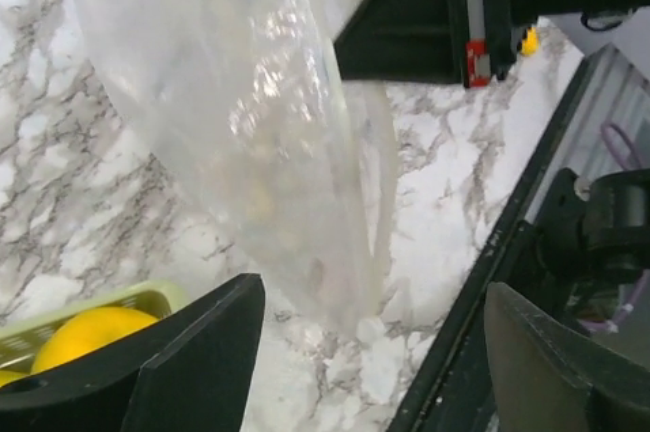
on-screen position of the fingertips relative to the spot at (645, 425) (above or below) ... above
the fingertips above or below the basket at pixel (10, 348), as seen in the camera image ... above
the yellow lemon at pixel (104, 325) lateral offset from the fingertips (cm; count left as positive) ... 14.2
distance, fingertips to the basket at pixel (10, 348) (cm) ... 24.9
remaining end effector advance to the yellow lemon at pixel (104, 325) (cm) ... 5.5
